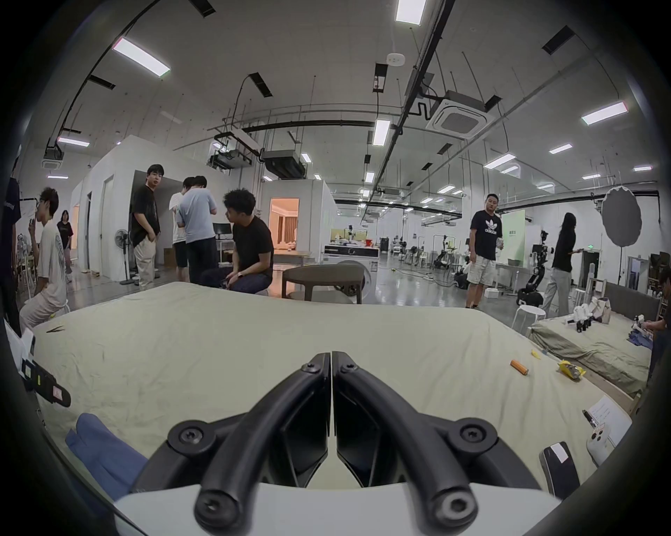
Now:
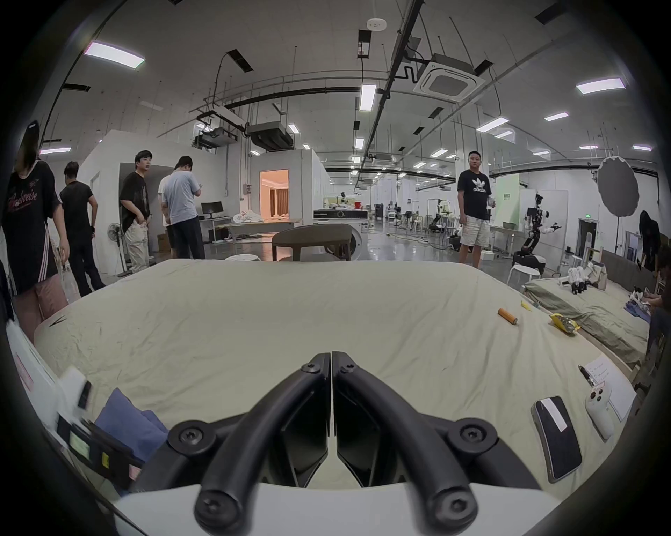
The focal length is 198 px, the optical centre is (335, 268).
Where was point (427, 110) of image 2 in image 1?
[436, 145]
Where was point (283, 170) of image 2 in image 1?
[294, 198]
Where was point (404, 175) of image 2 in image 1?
[410, 210]
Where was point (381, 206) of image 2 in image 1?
[386, 240]
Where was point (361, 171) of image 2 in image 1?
[369, 204]
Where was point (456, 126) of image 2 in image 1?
[464, 162]
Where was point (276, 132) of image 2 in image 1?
[290, 160]
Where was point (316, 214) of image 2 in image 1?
[326, 249]
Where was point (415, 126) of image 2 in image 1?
[424, 161]
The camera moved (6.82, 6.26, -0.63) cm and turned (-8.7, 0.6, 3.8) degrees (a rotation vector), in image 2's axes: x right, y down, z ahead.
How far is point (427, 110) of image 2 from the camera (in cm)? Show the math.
In image 1: (436, 145)
Lens distortion: too large to triangulate
Estimated depth ≈ 553.7 cm
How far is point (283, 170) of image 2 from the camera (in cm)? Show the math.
In image 1: (294, 198)
Lens distortion: too large to triangulate
Estimated depth ≈ 636.4 cm
